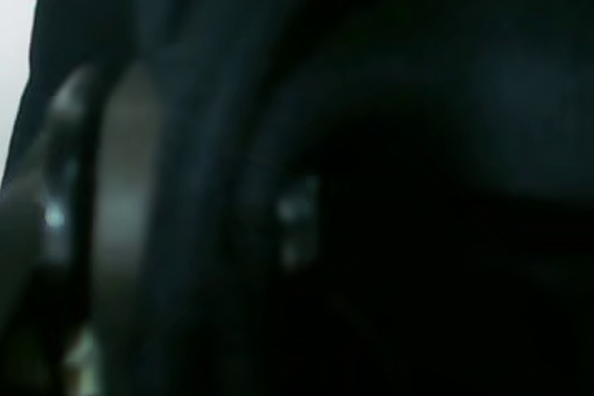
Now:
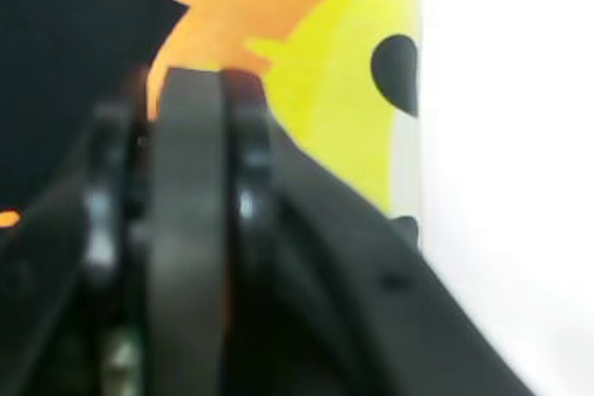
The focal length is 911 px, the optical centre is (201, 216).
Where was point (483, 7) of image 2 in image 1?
out of view
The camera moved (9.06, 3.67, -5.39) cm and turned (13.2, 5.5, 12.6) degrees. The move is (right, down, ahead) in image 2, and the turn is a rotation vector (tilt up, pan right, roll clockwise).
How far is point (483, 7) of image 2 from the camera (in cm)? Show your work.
Match in image 1: out of view, so can't triangulate
Estimated depth: about 18.8 cm
